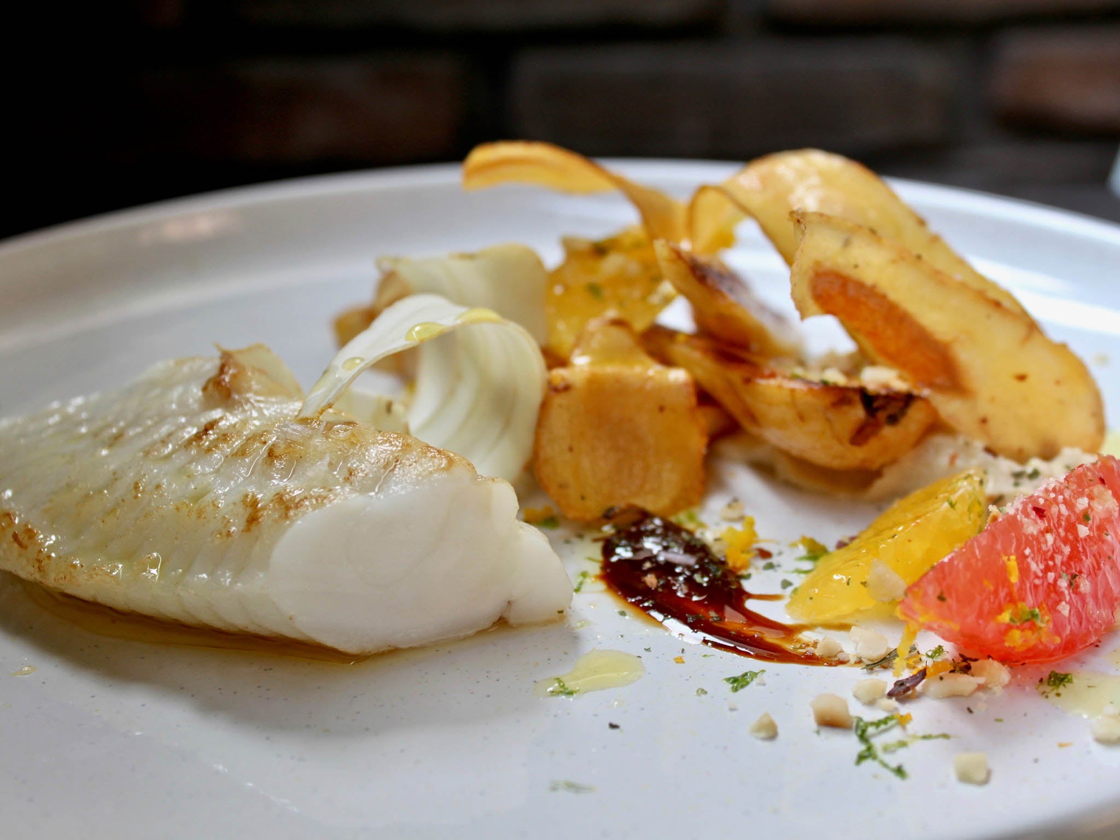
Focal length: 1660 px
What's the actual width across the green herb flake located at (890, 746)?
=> 0.7 cm
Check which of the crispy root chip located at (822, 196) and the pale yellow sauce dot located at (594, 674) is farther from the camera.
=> the crispy root chip
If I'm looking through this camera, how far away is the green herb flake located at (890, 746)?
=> 22.5 cm
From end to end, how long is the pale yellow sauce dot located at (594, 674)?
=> 1.6 cm
